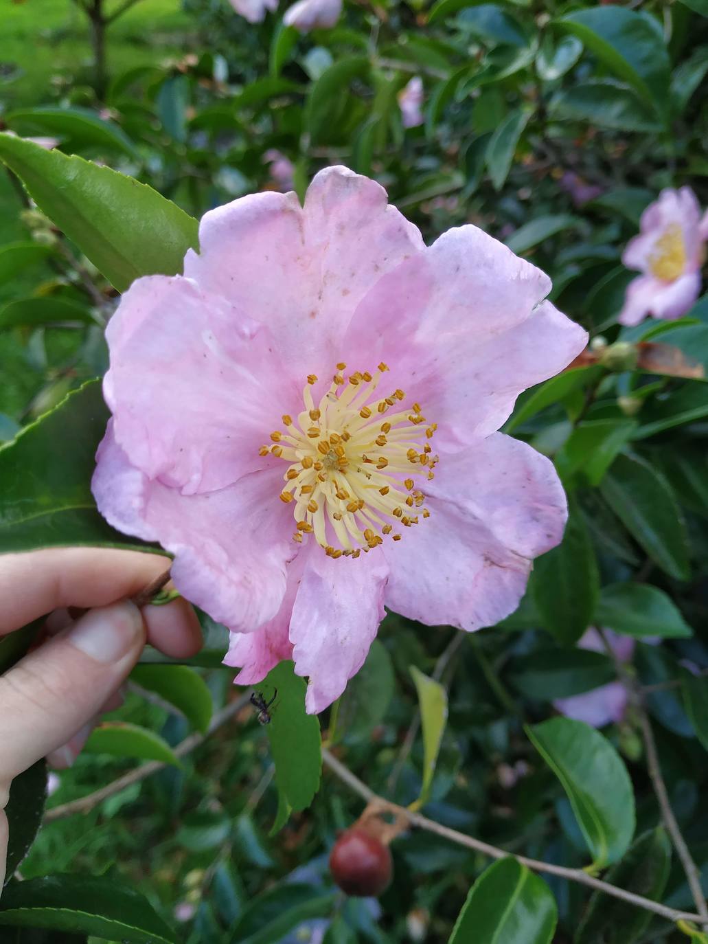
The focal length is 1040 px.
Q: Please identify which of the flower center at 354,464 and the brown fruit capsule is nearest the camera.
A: The flower center.
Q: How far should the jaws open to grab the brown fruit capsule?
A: ~1.5 cm.
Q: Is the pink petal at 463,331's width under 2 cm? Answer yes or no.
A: No.
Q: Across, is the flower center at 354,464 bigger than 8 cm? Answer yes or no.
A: No.
